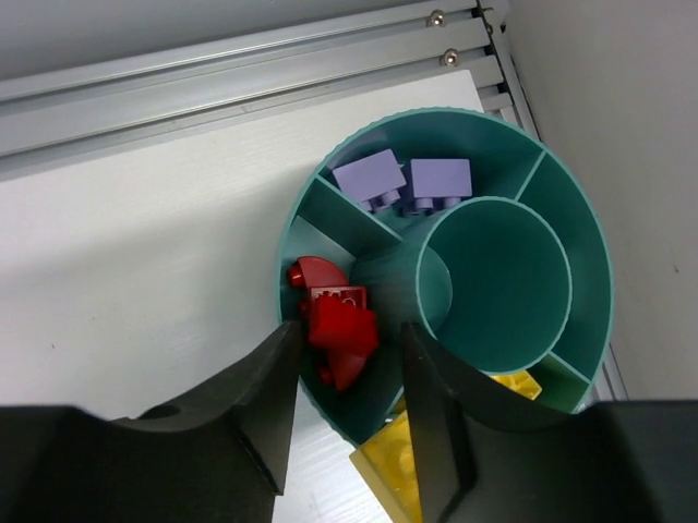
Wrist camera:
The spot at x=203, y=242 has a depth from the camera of 24 cm.
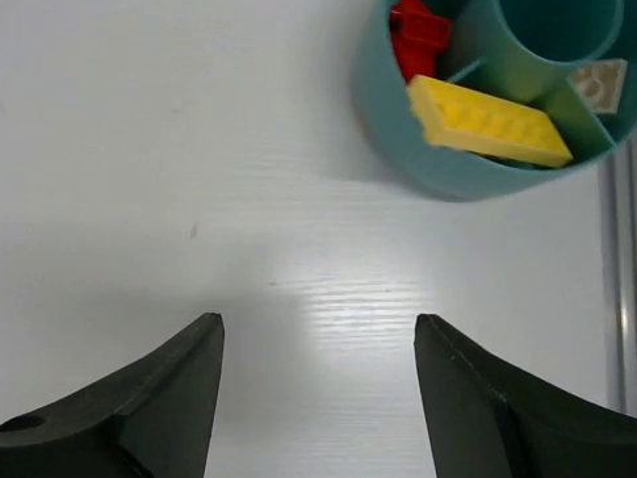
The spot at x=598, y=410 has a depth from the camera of 8 cm.
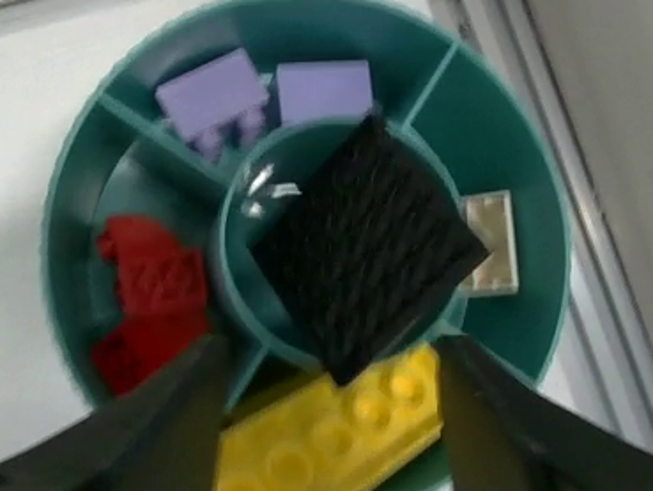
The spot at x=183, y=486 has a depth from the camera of 10 cm.
